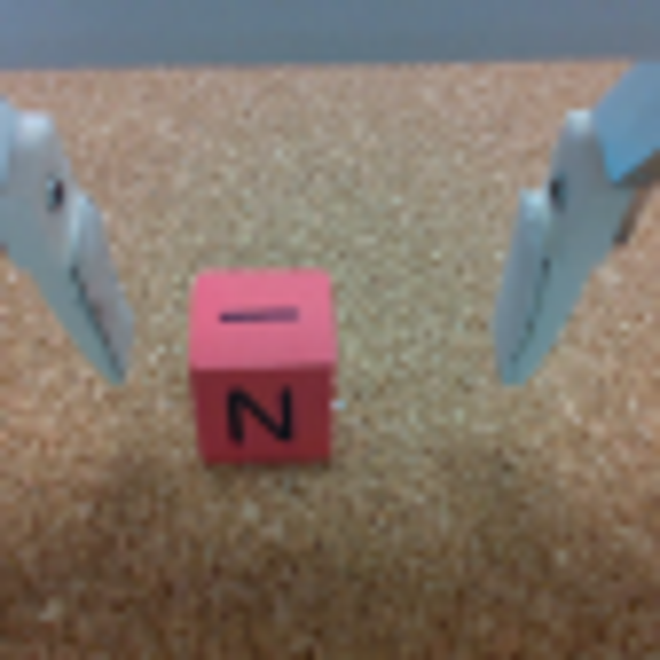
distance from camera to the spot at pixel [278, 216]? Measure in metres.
Close to 0.290 metres.

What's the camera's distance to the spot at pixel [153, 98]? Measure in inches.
13.6 inches.

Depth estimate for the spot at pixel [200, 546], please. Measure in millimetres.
Looks like 197 millimetres.

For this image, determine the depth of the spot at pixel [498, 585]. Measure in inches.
Somewhere near 7.6 inches.

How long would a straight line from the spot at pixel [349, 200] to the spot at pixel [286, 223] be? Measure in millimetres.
Estimated: 26 millimetres.

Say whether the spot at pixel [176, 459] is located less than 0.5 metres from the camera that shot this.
Yes.

